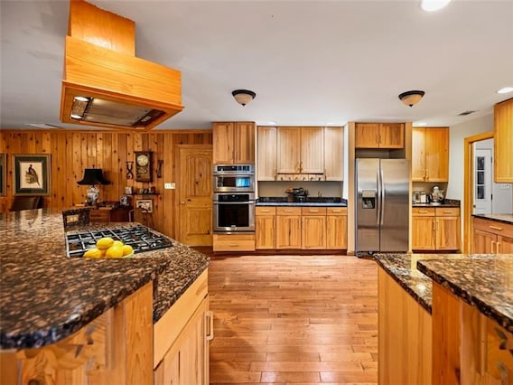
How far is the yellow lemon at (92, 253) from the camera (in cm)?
122.1
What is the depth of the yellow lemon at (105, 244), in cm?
134.0
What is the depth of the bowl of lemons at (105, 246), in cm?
130.5
